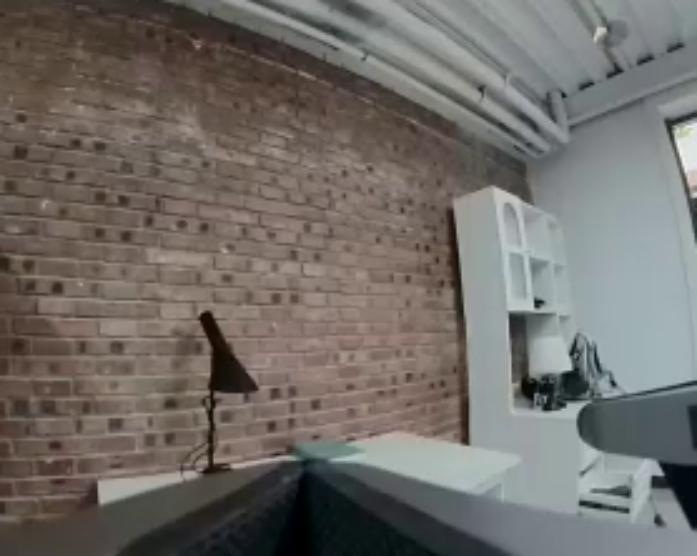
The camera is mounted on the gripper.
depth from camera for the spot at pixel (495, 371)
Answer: 6 feet
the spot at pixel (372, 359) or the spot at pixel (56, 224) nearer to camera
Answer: The spot at pixel (56, 224)
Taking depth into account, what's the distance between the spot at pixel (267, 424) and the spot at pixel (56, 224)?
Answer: 3 feet
